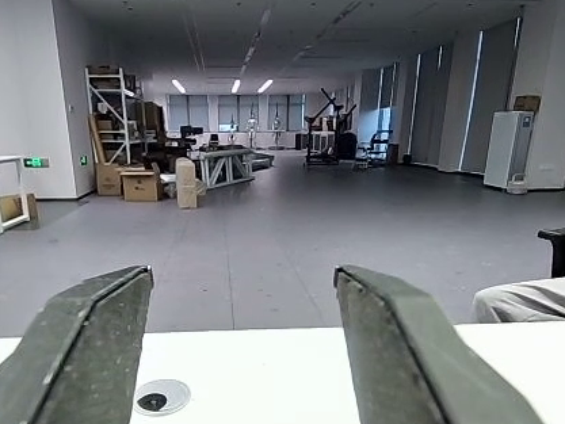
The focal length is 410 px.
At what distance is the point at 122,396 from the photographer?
7.7 centimetres

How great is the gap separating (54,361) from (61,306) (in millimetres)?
13

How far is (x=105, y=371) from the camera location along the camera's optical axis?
0.069 meters

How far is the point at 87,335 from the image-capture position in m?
0.064

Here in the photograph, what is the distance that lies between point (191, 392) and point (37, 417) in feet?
1.258

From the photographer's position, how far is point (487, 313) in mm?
1266

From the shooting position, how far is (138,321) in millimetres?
91

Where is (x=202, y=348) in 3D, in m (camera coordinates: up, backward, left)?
(-0.165, -0.474, 0.096)

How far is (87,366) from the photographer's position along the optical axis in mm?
63

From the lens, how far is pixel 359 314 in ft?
0.263

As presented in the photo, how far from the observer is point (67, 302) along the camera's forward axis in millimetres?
69

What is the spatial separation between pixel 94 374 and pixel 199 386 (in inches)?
14.80

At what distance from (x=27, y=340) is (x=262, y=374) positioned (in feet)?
1.315

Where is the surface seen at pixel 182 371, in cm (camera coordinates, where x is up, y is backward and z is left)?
(-17.6, -43.0, 11.0)

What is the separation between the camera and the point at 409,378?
62mm

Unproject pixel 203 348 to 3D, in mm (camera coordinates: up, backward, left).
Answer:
(-164, -474, 94)
